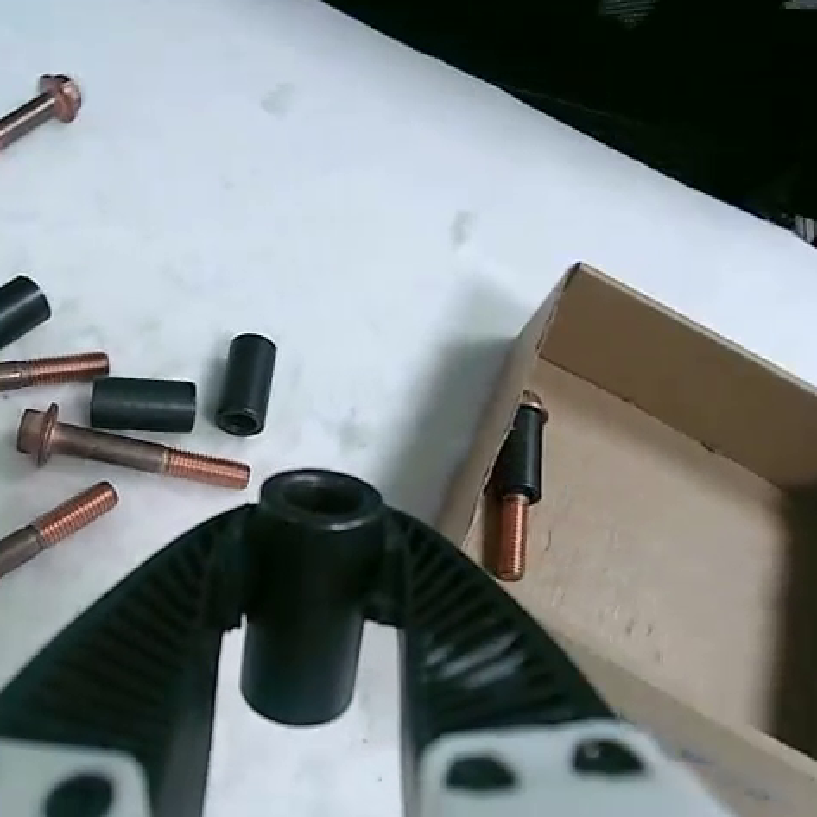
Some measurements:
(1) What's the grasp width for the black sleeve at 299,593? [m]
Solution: Around 0.018 m, I'd say.
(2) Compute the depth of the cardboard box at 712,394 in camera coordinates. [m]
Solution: 0.308 m, roughly.
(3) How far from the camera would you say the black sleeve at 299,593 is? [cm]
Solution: The depth is 12.1 cm.
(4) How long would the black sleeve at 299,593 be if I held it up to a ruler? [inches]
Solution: Roughly 1.7 in at its longest.
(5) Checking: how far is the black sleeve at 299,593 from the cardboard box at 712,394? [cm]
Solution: Best guess: 24.3 cm.
